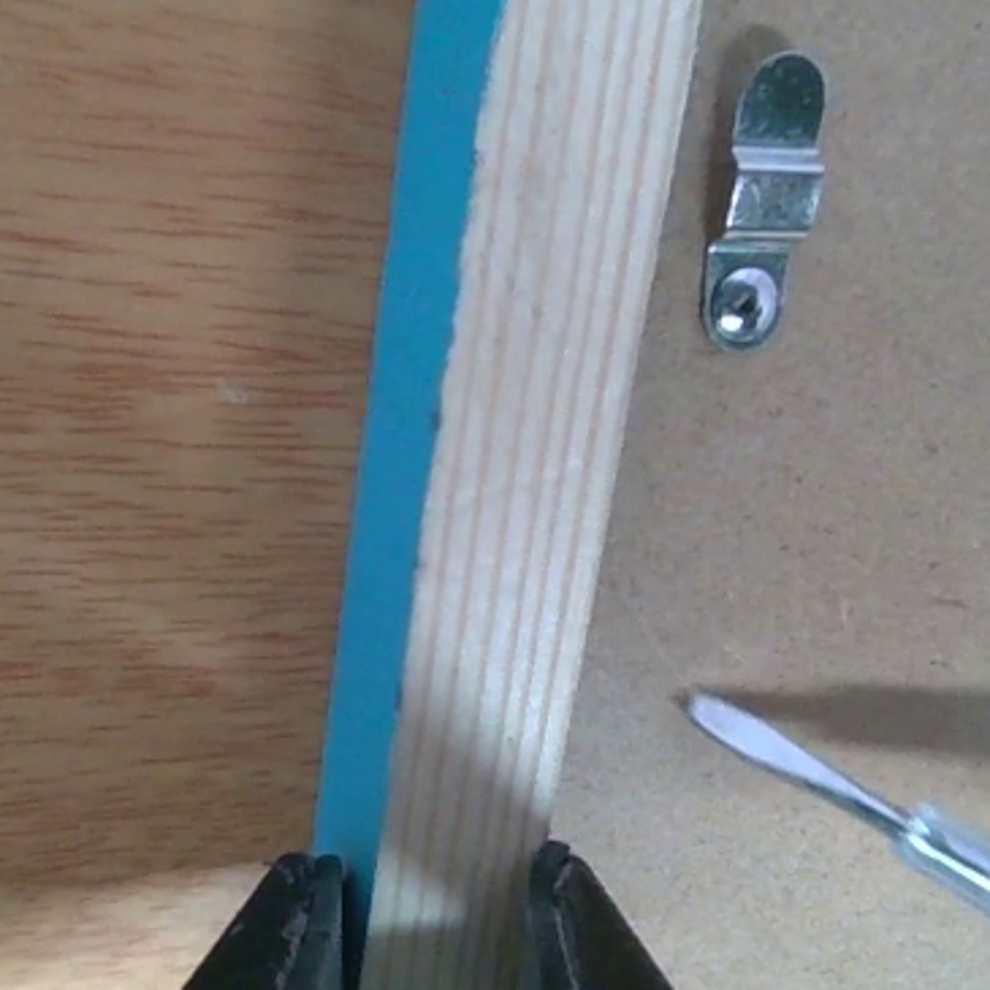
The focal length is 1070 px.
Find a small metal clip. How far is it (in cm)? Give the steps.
Position in the image: (777, 185)
Edge pixels: (737, 347), (799, 56)
Span in pixels = √((799 - 737)² + (347 - 56)²) = 298 px
Physical span ≈ 2.6 cm
Depth = focal length · physical span / span in pixels = 1070 · 2.6 / 298 = 9.3 cm
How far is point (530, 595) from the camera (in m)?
0.09
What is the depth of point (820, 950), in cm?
13.4
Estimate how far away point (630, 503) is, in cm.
10.3
